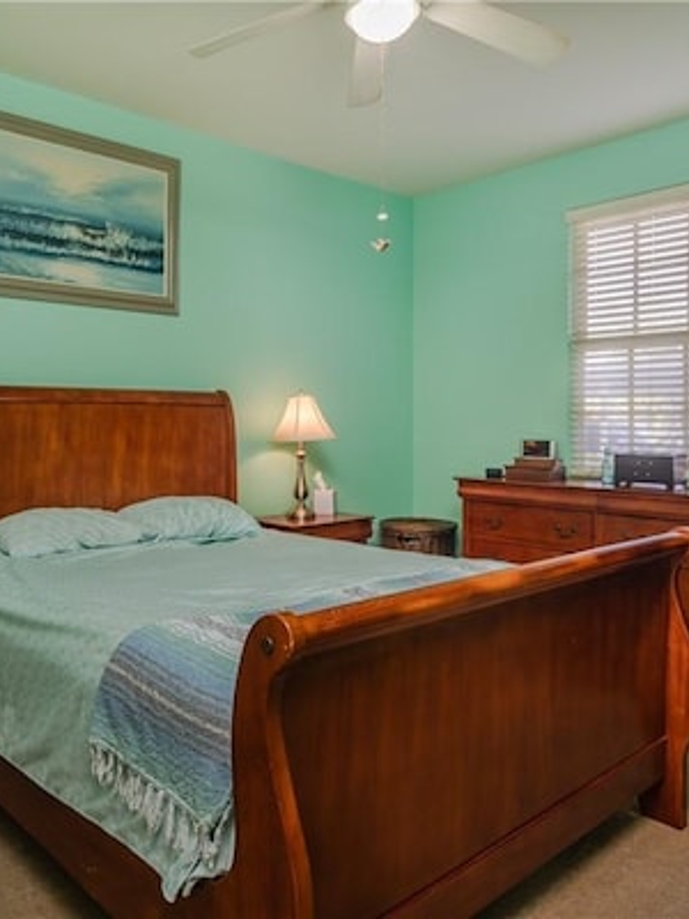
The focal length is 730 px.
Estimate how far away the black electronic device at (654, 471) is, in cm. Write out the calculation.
Edge pixels: (612, 468), (686, 472)
Real size ≈ 34.6 cm
Apparent size = sqrt((686 - 612)^2 + (472 - 468)^2) = 74 px
Distance from the camera = focal length * real size / apparent size = 730 * 34.6 / 74 = 341.3 cm
